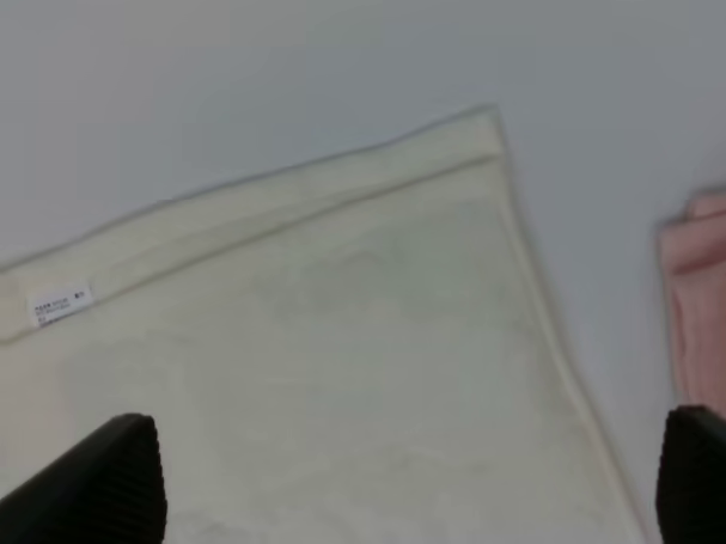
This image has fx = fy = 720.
Check whether the pink towel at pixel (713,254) sits less than 10 cm away from the jaw tips. (yes/no)

no

What is the lateral distance, with direction, from the gripper tips to the cloth at pixel (330,331)? Answer in cm. Leave out the unit. Count right as positive.

-2.7

from the fingertips, is the white label under 46 cm away
(yes/no)

yes

Along the approach vector, what's the offset from the TCP to the cloth at pixel (330,331)? Answer in cm. Leave out the unit.

16.2

